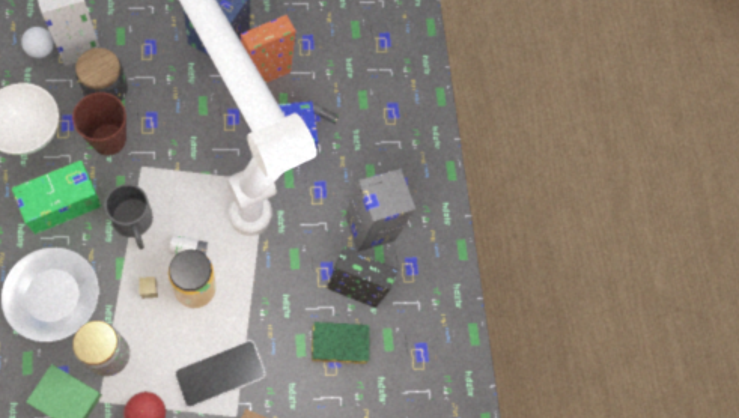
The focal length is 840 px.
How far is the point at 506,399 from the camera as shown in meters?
2.340

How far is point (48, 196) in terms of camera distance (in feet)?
4.520

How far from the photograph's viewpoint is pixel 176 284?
1295mm

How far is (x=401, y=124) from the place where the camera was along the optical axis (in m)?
1.590

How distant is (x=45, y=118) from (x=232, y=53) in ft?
1.977

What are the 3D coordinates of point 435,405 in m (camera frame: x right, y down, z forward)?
(0.110, 0.330, 1.444)

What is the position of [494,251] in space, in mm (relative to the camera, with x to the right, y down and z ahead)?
(357, 122, 2461)

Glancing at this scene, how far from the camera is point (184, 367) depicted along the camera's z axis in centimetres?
139.3

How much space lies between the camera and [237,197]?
1.307 m

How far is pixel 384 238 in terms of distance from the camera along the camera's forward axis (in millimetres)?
1466

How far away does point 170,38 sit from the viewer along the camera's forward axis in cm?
157.5

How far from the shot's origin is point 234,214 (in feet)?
4.772

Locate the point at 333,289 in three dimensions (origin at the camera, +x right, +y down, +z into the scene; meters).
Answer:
(-0.063, 0.139, 1.461)
